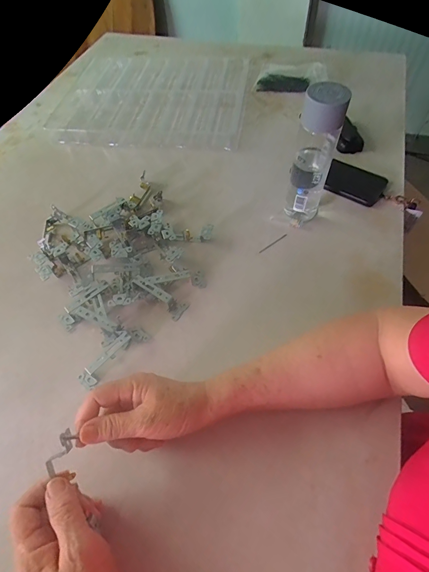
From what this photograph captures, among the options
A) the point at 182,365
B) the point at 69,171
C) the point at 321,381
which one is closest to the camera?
the point at 321,381

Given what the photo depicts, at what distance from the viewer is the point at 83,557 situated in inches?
10.19

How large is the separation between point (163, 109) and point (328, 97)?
47.7 cm

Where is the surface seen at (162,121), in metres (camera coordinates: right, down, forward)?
(-0.117, -0.369, 0.709)

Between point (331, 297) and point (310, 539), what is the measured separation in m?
0.289

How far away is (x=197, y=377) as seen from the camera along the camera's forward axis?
0.423 m

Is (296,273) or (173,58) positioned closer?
(296,273)

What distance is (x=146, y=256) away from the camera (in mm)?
510

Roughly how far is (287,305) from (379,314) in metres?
0.124

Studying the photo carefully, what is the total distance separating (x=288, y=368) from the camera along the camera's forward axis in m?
0.346

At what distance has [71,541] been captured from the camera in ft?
0.855

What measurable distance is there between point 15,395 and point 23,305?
136 mm

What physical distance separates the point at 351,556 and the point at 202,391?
21.4 cm

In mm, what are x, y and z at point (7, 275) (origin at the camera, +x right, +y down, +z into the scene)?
(-335, -17, 511)

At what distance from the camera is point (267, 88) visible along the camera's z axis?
77.0 cm

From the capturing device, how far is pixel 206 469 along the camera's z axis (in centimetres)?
35.6

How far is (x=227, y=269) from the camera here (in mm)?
501

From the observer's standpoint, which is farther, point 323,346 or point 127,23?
point 127,23

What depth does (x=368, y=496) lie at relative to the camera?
335mm

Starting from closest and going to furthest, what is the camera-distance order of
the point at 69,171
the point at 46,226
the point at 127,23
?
the point at 46,226
the point at 69,171
the point at 127,23

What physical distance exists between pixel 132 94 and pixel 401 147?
2.001 ft

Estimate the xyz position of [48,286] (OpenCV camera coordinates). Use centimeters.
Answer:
(-26.1, 0.1, 49.7)

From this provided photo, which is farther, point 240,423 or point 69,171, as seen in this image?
point 69,171
